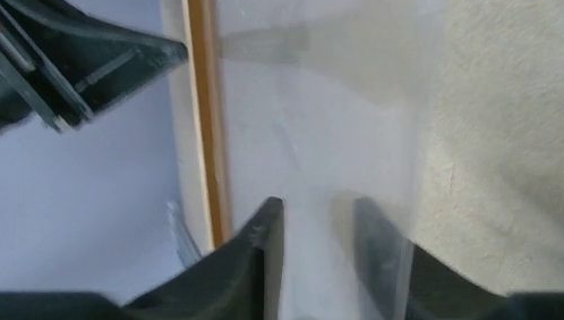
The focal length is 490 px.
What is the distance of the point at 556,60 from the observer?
11.6 cm

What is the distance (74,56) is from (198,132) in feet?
0.335

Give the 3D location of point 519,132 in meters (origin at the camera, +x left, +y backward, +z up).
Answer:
(-0.066, -0.132, 0.008)

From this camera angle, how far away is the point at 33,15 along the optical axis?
334mm

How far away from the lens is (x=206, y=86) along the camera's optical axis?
1.228ft

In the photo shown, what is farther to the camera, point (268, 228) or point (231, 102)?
point (231, 102)

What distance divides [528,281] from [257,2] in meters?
0.204

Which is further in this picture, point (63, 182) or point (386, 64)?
point (63, 182)

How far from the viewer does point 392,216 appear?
0.656ft

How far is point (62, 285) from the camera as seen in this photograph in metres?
0.667

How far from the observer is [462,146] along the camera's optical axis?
154 millimetres

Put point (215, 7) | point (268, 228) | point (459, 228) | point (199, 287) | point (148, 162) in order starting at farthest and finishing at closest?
point (148, 162) > point (215, 7) > point (459, 228) > point (268, 228) > point (199, 287)

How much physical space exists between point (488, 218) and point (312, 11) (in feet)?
0.407

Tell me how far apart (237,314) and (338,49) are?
0.160 meters

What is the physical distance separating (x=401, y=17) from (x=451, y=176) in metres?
0.057

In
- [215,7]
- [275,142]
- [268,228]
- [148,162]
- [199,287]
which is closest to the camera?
[199,287]

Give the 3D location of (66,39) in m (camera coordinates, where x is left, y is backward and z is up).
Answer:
(0.143, -0.340, 0.081)

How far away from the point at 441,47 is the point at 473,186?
0.150 ft

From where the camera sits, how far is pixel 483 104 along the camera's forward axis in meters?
0.142

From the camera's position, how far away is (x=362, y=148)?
0.686ft

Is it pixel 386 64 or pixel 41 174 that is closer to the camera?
pixel 386 64

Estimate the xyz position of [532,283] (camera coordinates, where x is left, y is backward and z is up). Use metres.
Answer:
(-0.074, -0.139, -0.036)

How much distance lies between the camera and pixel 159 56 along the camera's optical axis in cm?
35.5
